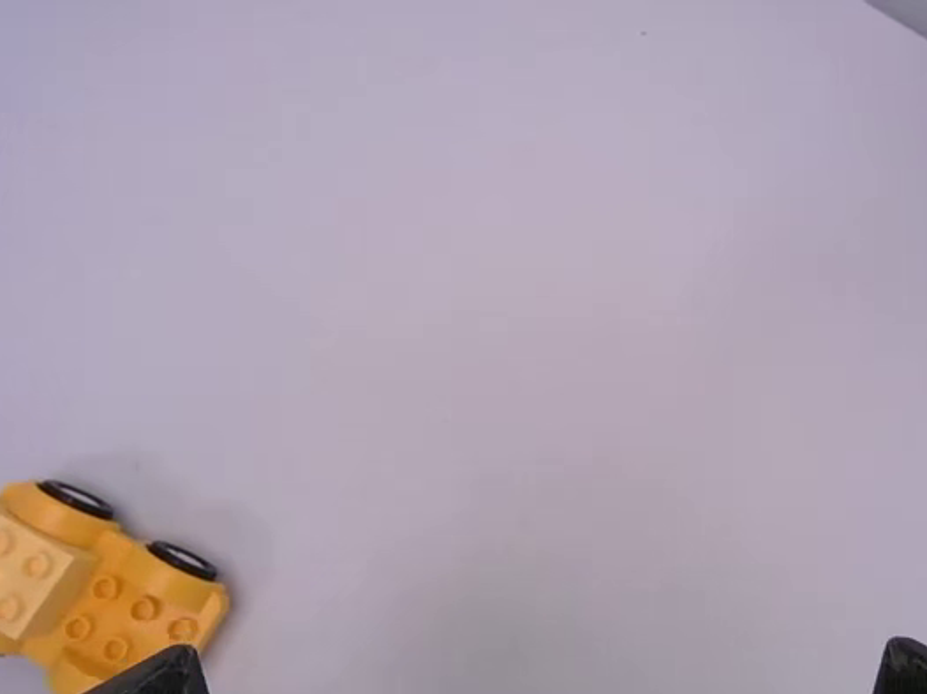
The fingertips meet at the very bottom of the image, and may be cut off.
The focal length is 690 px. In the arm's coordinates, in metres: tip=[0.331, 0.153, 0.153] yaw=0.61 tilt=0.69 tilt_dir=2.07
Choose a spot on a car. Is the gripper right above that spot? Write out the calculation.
Car: pixel (145, 608)
Where the gripper would land: (502, 627)
Offset right in the picture ~ -0.130 m
Offset up in the picture ~ 0.008 m
Picture right, in the arm's axes = (cos(yaw), sin(yaw)) = (cos(0.61), sin(0.61)) = (0.820, 0.573)
Picture up, in the arm's axes = (-sin(yaw), cos(yaw)) = (-0.573, 0.820)
Move = offset right * picture right + offset up * picture up = -0.130 * (0.820, 0.573) + 0.008 * (-0.573, 0.820) = (-0.111, -0.068) m
Goal = tip + move = (0.331, 0.153) + (-0.111, -0.068) = (0.220, 0.085) m
Length of the move = sqrt((-0.111)**2 + (-0.068)**2) = 0.130 m
Lined up (within 0.02 m)? 0.130 >= 0.02, so no
